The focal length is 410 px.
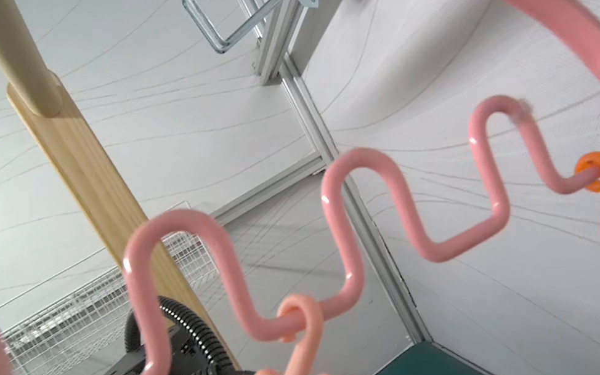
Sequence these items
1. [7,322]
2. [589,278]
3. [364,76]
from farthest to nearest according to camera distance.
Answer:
1. [7,322]
2. [364,76]
3. [589,278]

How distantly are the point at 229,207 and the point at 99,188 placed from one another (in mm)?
355

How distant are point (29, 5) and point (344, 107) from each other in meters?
0.555

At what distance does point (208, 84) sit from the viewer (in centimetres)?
79.0

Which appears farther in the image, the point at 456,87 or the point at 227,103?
the point at 227,103

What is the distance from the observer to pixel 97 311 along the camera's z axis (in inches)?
27.82

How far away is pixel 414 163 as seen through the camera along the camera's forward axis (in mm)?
533

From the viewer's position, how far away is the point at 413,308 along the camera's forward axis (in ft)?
2.542

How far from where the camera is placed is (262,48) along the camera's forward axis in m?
0.681

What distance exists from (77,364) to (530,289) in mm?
709

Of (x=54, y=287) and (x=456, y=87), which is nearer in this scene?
(x=456, y=87)

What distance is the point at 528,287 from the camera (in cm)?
43.0

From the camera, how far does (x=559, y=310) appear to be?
402 mm

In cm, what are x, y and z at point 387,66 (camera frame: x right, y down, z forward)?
(10.1, -12.6, 49.4)

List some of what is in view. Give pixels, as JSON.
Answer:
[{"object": "thin pink wavy hanger", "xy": [531, 5]}]

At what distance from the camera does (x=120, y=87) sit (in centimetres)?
75.8

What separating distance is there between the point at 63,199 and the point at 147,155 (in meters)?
0.159

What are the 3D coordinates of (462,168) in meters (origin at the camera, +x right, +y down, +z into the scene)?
(0.174, -0.017, 0.447)
